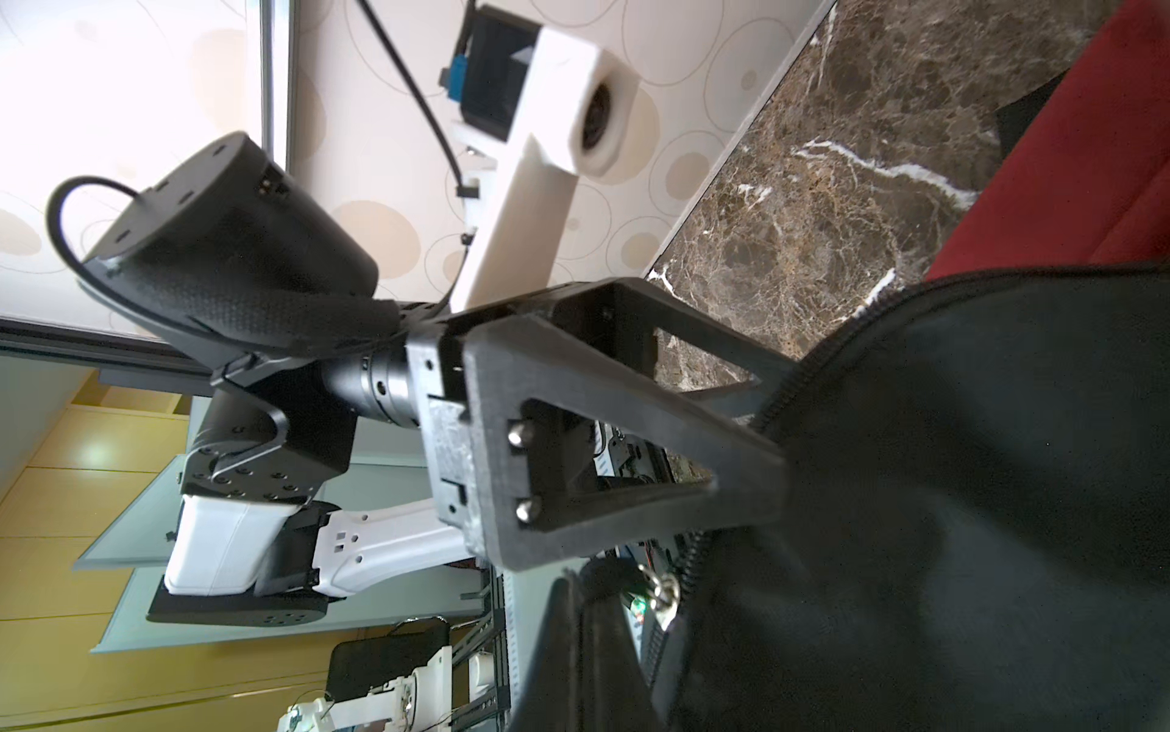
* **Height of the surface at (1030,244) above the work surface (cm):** 3.9
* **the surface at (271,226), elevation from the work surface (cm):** 34.1
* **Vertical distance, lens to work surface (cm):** 31.0
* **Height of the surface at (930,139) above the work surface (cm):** 0.0
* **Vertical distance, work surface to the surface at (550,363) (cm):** 26.8
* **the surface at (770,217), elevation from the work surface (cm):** 0.0
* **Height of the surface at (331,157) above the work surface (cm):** 36.9
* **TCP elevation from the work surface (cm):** 25.5
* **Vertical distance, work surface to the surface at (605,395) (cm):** 25.6
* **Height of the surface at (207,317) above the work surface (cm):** 35.2
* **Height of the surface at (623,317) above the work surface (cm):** 21.3
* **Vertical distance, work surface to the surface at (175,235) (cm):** 36.0
